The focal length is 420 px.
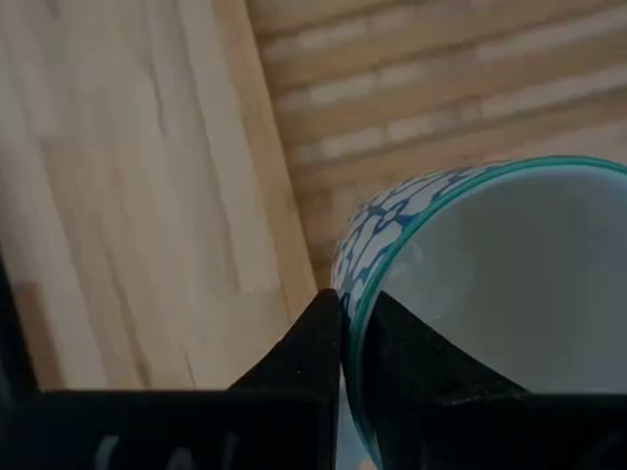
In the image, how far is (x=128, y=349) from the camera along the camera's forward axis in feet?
0.81

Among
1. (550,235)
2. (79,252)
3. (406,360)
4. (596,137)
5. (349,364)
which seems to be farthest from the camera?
(79,252)

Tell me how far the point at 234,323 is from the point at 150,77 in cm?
14.0

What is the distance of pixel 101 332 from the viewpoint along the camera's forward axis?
9.67 inches

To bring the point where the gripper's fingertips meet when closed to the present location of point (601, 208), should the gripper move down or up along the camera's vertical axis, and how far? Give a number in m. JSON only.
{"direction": "up", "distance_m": 0.026}

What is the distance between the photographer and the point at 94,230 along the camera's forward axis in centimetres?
23.7

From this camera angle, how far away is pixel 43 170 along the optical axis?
0.23 meters

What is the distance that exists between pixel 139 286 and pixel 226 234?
60mm

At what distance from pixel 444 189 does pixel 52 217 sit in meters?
0.23

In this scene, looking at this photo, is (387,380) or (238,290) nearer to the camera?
(387,380)

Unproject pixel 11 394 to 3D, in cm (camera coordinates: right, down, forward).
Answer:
(-17.2, 9.1, 23.9)

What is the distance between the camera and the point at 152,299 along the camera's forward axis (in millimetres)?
241

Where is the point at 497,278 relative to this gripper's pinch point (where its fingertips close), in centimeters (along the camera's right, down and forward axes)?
(4.4, -0.7, 1.8)

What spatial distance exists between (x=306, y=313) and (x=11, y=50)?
0.785 ft

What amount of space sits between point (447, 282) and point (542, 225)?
0.105 ft

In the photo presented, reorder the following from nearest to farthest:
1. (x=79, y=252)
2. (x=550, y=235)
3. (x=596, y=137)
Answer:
(x=550, y=235) → (x=596, y=137) → (x=79, y=252)

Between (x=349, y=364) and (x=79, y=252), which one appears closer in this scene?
(x=349, y=364)

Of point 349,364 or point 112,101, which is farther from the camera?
point 112,101

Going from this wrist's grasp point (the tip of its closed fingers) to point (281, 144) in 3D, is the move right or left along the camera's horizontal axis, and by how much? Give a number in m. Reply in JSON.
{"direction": "left", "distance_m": 0.028}

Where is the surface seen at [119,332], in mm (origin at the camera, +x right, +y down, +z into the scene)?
(-112, 56, 245)

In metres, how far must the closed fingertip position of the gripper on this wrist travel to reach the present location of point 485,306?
0.05

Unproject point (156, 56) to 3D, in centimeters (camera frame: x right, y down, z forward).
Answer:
(-8.2, -9.3, 22.1)

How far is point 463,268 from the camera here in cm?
12.9

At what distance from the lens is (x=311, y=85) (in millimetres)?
216

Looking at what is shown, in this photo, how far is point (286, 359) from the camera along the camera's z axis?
68 millimetres

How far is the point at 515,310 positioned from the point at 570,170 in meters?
0.05

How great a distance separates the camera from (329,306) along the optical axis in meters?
0.09
